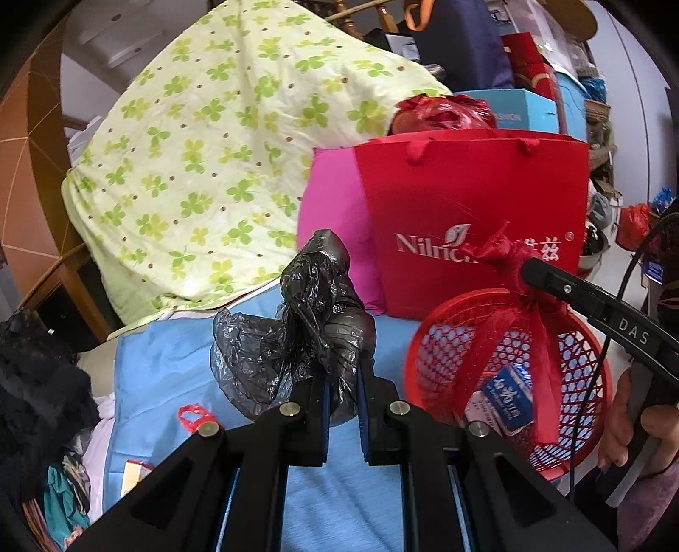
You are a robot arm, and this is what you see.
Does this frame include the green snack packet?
no
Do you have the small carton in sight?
yes
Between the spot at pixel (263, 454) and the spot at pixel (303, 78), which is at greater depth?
spot at pixel (303, 78)
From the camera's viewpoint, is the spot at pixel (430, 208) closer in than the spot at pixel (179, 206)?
yes
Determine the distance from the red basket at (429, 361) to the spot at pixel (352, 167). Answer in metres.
0.402
